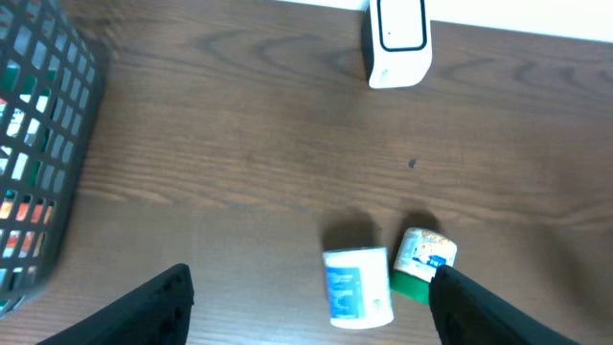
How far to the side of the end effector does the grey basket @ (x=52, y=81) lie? 11.2 in to the left
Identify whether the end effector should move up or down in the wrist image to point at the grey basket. up
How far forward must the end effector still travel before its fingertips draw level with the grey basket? roughly 10.9 in
